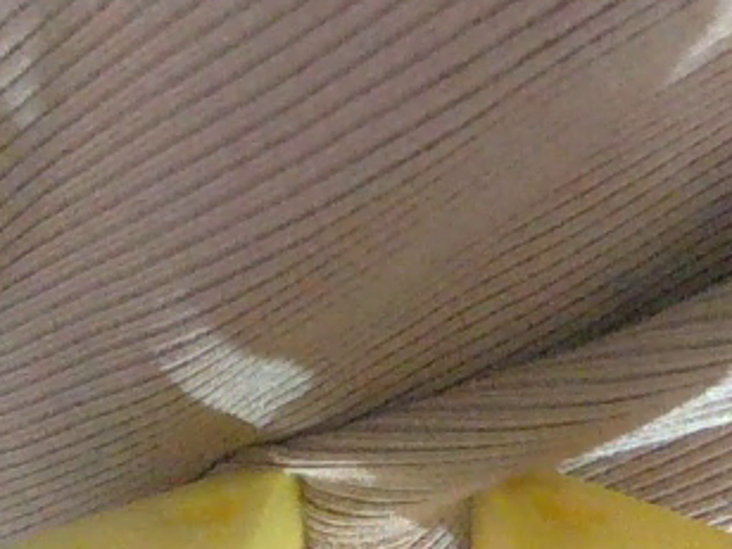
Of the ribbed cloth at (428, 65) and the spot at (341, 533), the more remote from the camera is the spot at (341, 533).
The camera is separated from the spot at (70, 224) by 0.07 meters.
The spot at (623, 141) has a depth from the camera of 0.07 meters.
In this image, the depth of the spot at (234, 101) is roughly 0.07 meters.
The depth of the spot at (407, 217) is 0.07 meters.
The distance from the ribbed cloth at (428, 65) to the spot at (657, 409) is 0.04 meters.
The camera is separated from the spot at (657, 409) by 0.08 meters.
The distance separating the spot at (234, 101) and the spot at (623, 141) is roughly 0.03 meters.
